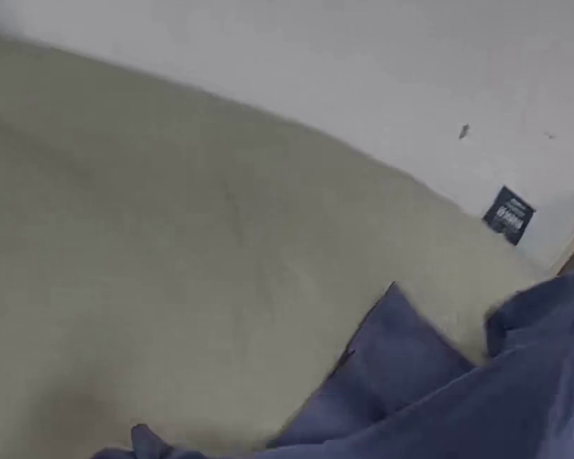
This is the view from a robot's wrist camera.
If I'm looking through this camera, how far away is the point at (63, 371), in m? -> Approximately 0.201 m
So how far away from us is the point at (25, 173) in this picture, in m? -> Approximately 0.334 m
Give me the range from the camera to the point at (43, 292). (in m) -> Approximately 0.238 m
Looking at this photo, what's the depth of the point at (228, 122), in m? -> Approximately 0.746 m
